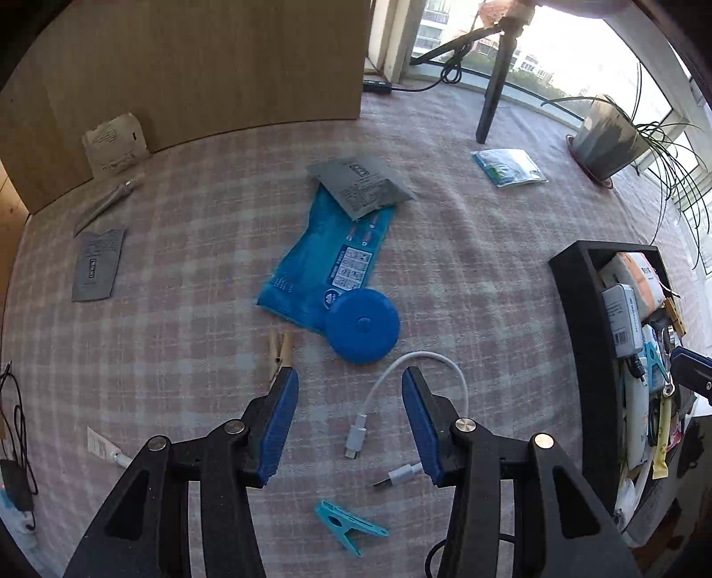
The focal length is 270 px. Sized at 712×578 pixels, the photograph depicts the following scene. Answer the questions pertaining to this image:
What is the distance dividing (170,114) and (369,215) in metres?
0.23

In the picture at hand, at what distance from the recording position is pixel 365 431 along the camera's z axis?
0.15 metres

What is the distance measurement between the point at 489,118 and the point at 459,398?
0.921ft

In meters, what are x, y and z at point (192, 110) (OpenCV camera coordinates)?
(-0.157, -0.187, 0.187)

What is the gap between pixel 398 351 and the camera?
17.2cm

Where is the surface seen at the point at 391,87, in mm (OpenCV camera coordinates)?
(47, -251, 250)

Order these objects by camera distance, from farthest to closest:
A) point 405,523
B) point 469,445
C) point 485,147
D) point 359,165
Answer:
1. point 485,147
2. point 359,165
3. point 405,523
4. point 469,445

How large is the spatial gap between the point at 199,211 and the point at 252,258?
0.225ft

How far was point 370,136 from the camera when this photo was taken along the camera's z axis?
0.753ft

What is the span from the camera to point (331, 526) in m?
0.12

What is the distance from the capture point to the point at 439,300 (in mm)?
185

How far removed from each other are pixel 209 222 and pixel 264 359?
114 millimetres

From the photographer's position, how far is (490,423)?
161mm

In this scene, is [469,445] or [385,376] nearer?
[469,445]

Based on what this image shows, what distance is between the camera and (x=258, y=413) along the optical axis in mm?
83

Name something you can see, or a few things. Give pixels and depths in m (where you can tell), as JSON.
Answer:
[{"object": "pen", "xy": [106, 202]}, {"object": "white USB cable", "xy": [420, 354]}, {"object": "leaflet", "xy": [507, 166], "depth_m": 0.240}, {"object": "blue packet", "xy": [329, 262], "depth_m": 0.182}, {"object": "wooden clothespin", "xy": [280, 351], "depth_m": 0.163}, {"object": "wooden board", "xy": [187, 66]}]

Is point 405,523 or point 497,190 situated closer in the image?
point 405,523

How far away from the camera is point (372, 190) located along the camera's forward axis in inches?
7.81
